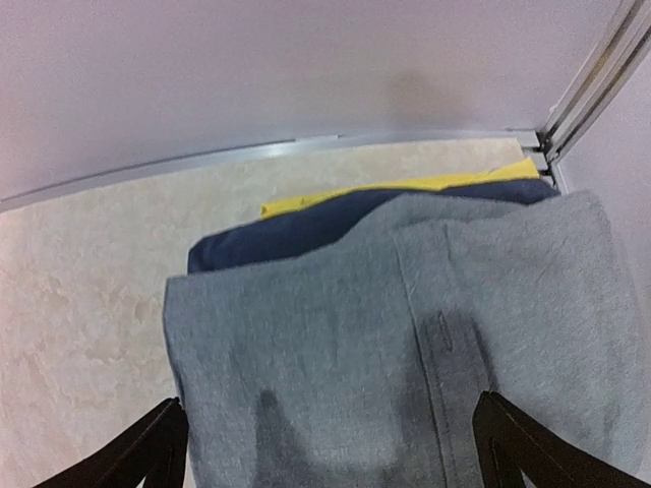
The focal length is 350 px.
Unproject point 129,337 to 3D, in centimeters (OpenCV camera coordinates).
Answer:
(-18.4, 8.8, 28.0)

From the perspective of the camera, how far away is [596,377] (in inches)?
5.63

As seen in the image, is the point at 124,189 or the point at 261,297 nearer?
the point at 261,297

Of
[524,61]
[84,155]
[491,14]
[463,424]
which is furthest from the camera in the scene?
[84,155]

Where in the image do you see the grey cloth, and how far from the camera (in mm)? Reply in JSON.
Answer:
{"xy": [407, 325], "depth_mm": 152}

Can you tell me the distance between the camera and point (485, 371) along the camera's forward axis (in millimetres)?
143

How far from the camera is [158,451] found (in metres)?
0.074

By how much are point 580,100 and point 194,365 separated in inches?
14.99

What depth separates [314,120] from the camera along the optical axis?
0.312 metres

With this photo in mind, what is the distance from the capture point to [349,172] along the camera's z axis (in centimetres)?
31.4

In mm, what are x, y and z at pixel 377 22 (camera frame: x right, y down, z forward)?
(36, -155, 210)

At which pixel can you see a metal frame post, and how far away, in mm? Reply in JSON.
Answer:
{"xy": [594, 76], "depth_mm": 227}

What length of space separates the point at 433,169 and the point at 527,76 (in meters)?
0.128

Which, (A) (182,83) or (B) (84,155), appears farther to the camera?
(B) (84,155)

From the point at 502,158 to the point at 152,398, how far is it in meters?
0.401

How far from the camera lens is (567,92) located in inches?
10.47

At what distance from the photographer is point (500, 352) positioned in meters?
0.149

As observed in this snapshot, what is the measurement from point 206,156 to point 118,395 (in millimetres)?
253

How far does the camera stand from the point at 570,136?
1.000 ft
